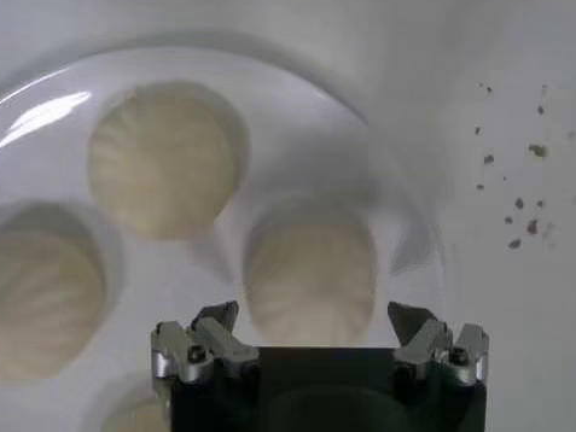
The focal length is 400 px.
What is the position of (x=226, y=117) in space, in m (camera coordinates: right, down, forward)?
(-0.037, -0.059, 0.242)

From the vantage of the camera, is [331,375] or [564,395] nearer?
[331,375]

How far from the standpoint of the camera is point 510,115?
28.7 centimetres

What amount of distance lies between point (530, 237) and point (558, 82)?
0.117 metres

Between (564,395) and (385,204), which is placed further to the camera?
(564,395)

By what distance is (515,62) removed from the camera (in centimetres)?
28.7

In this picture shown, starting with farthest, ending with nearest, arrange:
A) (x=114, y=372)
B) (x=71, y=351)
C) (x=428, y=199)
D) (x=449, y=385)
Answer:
(x=428, y=199), (x=114, y=372), (x=71, y=351), (x=449, y=385)

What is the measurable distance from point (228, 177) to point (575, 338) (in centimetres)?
28.4

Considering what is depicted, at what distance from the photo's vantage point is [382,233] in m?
0.256

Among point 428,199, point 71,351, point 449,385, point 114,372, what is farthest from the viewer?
point 428,199

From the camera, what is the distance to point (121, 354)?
0.246 metres

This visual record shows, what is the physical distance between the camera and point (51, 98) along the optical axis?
22.2 centimetres

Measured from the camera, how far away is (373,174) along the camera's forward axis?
9.80 inches

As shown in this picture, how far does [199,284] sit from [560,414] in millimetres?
285

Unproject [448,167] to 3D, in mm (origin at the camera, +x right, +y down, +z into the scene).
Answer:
(114, -35, 281)

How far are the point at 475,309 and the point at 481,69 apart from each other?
17.2 cm

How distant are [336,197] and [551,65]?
0.641ft

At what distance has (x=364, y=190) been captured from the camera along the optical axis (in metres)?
0.252

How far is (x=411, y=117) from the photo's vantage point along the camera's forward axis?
27.6cm

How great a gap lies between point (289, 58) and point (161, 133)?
0.103m

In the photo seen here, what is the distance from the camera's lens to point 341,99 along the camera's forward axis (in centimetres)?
26.9

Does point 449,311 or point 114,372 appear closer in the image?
point 114,372

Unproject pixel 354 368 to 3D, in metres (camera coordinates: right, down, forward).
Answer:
(0.026, 0.059, 0.155)
